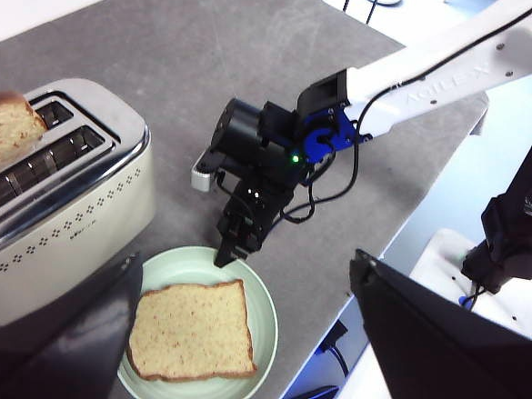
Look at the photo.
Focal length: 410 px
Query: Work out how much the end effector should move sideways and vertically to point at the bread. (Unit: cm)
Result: 6.7 cm left; 26.8 cm down
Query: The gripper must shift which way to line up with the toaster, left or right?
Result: left
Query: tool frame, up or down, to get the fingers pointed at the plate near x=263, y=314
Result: down
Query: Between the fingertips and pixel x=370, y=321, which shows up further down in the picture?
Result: pixel x=370, y=321
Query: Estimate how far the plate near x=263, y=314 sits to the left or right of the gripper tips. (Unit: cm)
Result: 1.9 cm right
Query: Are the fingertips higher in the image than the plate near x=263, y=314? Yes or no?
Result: yes
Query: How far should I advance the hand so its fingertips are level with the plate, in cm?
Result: 31.4 cm
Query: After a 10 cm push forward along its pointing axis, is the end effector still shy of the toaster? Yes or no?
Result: yes
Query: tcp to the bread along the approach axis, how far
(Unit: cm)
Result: 28.9 cm
